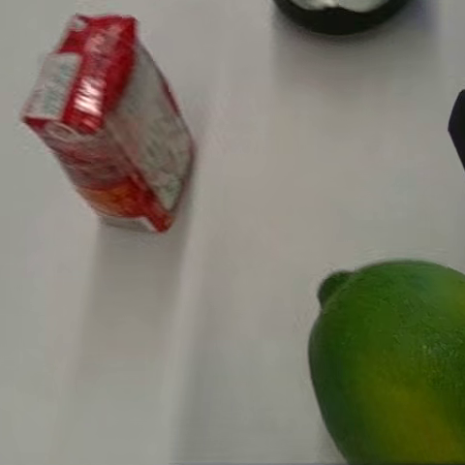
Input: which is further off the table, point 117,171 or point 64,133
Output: Point 64,133 is higher.
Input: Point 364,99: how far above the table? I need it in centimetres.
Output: It's 0.0 cm up.
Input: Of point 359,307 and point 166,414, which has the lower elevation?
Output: It's point 166,414.
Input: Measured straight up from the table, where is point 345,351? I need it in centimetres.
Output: It's 5.3 cm up.
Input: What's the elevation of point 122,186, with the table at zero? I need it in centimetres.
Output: Its height is 4.4 cm.
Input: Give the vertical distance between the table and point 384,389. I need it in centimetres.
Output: It's 5.7 cm up.
